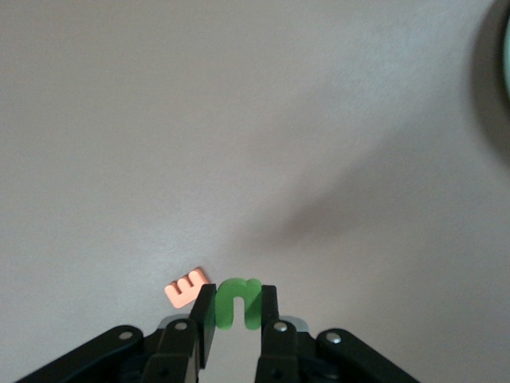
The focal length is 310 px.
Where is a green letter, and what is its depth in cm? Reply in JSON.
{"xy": [226, 302], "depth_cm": 15.0}
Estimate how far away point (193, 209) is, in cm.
24.9
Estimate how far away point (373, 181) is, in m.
0.239
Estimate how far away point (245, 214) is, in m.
0.246
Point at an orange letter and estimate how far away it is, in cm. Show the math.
Location: (186, 288)
Edges: (169, 300), (207, 277)
Apparent size = √((207 − 169)² + (300 − 277)²) = 44 px
Real size ≈ 3.5 cm
Depth = focal length × real size ÷ apparent size = 310 × 3.5 ÷ 44 = 24.7 cm
